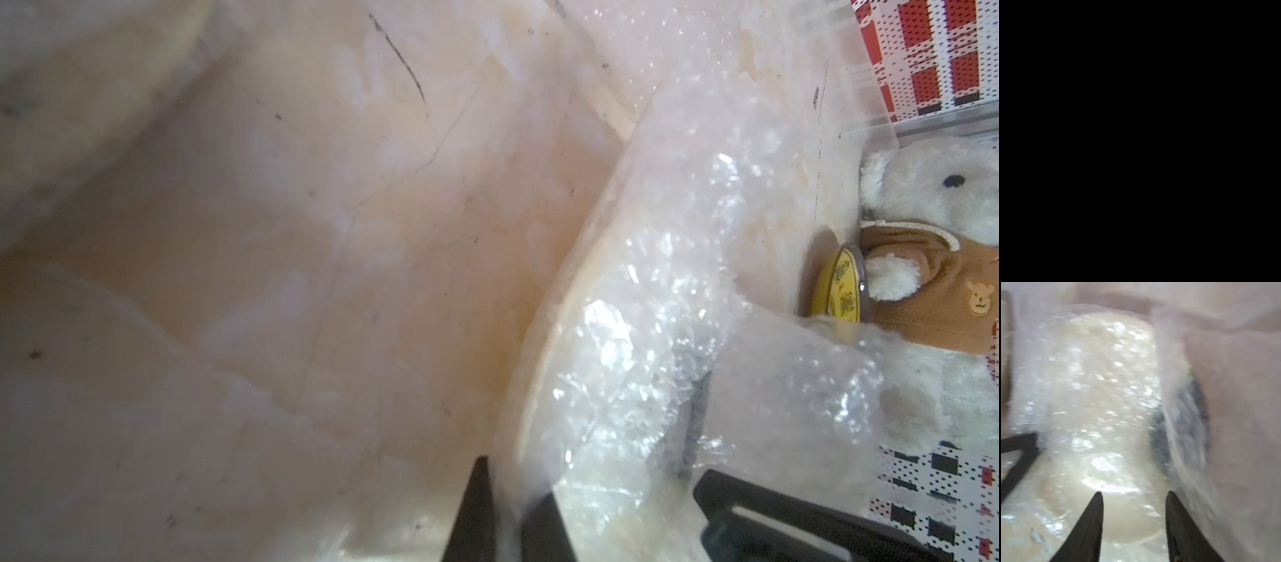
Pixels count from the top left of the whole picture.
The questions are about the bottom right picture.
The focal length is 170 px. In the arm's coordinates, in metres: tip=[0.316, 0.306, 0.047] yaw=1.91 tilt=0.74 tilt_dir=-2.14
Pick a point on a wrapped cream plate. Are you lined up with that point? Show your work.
Wrapped cream plate: pixel (1097, 375)
Where the gripper would land if lowered vertically: (1151, 488)
Error right in the image ≈ -0.028 m
Error up in the image ≈ 0.073 m
Image right, in the arm's axes = (cos(yaw), sin(yaw)) = (cos(1.91), sin(1.91)) = (-0.333, 0.943)
Image up, in the arm's axes = (-sin(yaw), cos(yaw)) = (-0.943, -0.333)
Move = error right * image right + error up * image up = -0.028 * (-0.333, 0.943) + 0.073 * (-0.943, -0.333) = (-0.060, -0.051) m
Goal = tip + move = (0.316, 0.306) + (-0.060, -0.051) = (0.256, 0.255) m
Distance to move = sqrt((-0.060)^2 + (-0.051)^2) = 0.079 m
Lined up (within 0.02 m)? 0.079 >= 0.02, so no
